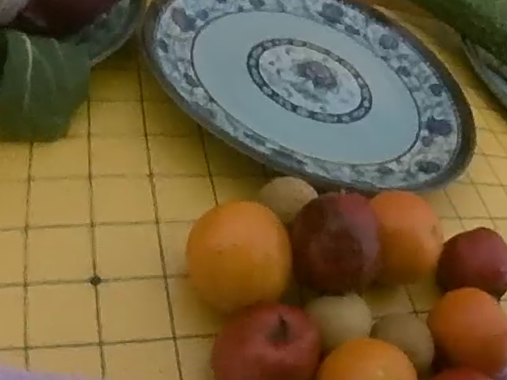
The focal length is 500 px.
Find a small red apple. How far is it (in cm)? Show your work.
Position in the image: (266, 348)
Endpoints: (211, 356), (320, 356)
Size in pixels = 320 - 211 = 109 px
True size ≈ 3.0 cm
Depth = focal length × true size / size in pixels = 500 × 3.0 / 109 = 13.8 cm
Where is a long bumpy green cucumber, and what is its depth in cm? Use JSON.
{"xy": [491, 21], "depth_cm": 26.6}
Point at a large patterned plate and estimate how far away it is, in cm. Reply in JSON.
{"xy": [293, 72], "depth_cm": 23.6}
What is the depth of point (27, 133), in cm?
17.8
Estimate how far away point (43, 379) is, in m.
0.13
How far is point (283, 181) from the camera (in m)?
0.17
